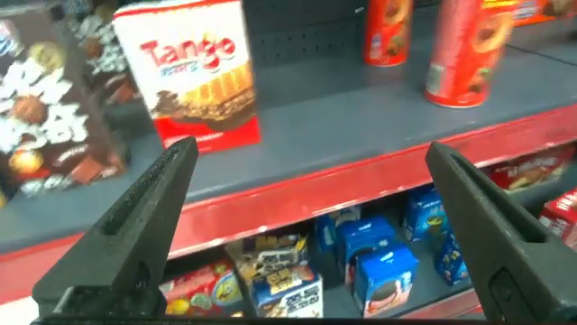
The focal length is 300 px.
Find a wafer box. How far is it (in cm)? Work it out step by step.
Position in the image: (194, 73)
Edge pixels: (136, 83), (251, 66)
Size in pixels = sqrt((251 - 136)^2 + (83 - 66)^2) = 116 px
Actual size ≈ 9.9 cm
Distance from the camera = focal length * actual size / size in pixels = 300 * 9.9 / 116 = 25.6 cm
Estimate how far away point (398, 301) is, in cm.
56.6
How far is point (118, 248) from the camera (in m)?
0.073
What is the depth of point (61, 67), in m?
0.219
